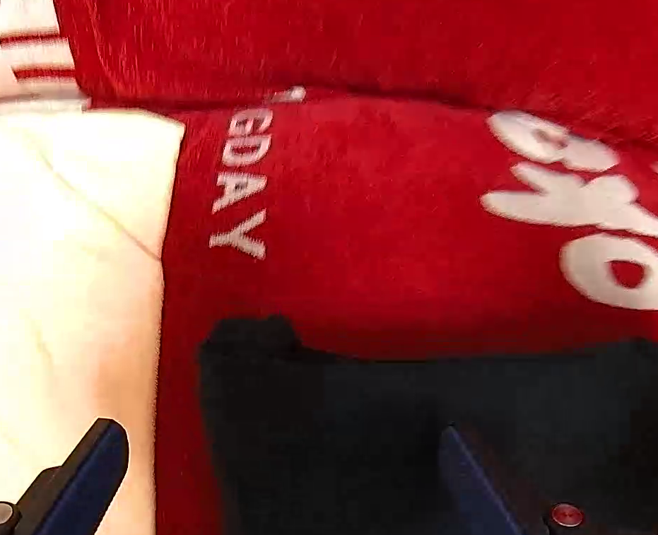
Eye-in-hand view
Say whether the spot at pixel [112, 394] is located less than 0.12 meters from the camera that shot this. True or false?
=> False.
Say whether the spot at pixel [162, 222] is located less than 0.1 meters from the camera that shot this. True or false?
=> False.
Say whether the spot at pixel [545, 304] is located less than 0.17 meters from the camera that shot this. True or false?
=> False.
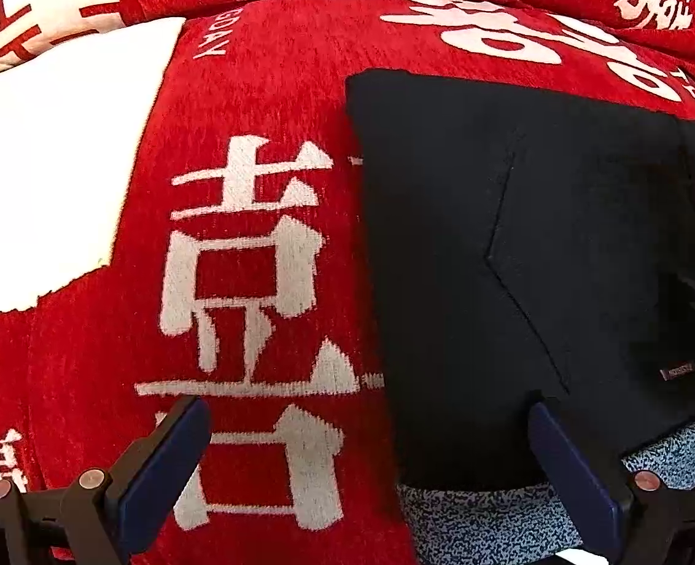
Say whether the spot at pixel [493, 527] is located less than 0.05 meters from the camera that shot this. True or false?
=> False.
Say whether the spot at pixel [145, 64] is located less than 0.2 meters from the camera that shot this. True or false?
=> False.
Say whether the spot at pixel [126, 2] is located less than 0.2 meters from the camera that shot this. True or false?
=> False.
